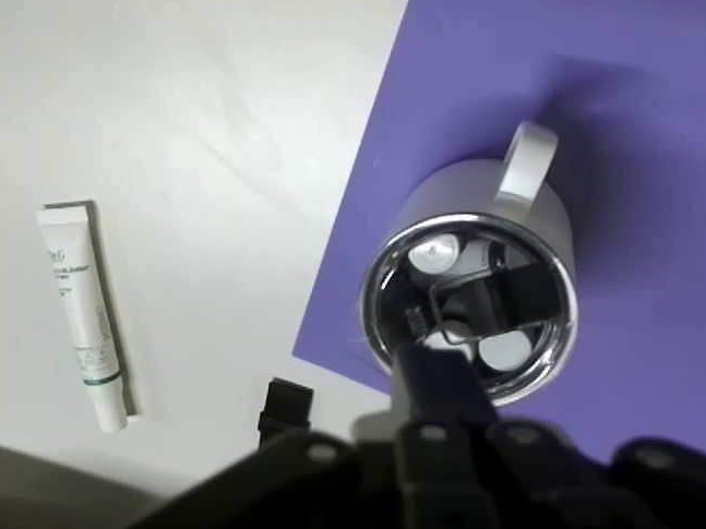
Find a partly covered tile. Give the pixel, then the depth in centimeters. not in view
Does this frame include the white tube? yes
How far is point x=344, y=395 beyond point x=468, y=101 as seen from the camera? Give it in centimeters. 7.2
